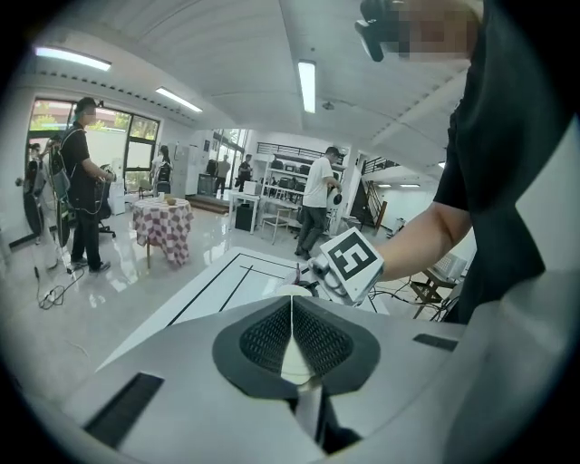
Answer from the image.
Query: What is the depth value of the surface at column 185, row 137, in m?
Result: Around 3.319 m.
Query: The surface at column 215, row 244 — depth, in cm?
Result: Somewhere near 212.7 cm.
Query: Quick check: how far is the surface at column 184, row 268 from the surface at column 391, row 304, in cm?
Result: Just about 280.1 cm.
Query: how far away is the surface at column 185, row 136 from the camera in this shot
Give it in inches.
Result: Close to 130.2 in.
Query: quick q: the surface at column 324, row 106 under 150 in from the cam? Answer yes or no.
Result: Yes
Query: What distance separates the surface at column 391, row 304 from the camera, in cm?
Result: That's 156.9 cm.
